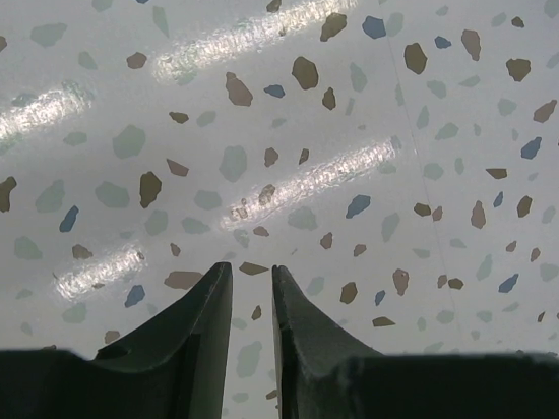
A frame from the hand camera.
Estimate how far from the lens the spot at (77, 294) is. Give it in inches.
About 8.9 inches.
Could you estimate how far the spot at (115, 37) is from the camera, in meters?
About 0.199 meters.
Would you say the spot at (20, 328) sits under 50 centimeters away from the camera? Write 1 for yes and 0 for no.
1
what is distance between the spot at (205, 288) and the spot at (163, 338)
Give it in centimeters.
About 3.4 centimeters.
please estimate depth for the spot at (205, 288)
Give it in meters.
About 0.114 meters.
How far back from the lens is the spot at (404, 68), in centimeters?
About 24.2 centimeters.
